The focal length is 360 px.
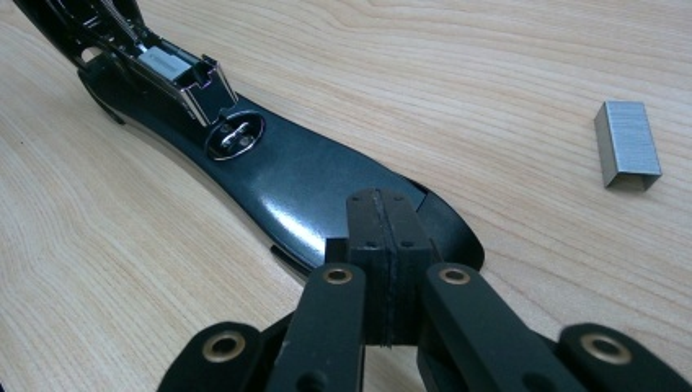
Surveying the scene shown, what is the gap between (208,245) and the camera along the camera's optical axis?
0.140m

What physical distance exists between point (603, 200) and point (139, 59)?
0.606ft

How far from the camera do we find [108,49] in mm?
160

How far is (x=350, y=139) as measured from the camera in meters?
0.159

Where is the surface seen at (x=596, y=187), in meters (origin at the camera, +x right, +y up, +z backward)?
(0.090, 0.004, -0.126)

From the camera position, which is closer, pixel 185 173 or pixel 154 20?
pixel 185 173

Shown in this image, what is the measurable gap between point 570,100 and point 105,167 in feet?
0.722

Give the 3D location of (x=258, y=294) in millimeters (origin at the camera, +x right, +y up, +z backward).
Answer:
(-30, -35, -125)

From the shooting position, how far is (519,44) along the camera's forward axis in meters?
0.174

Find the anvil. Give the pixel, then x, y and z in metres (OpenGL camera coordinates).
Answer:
(237,136), at (-0.045, 0.025, -0.148)

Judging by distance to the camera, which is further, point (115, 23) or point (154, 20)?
point (154, 20)

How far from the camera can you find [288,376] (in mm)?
48

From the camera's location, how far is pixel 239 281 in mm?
129

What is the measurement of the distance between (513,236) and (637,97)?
0.086 m

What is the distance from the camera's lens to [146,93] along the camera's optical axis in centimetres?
17.3

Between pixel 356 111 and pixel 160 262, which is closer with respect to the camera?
pixel 160 262

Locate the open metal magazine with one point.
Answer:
(175, 69)

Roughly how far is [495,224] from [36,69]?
31.2cm

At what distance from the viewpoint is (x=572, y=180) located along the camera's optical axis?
0.129 meters
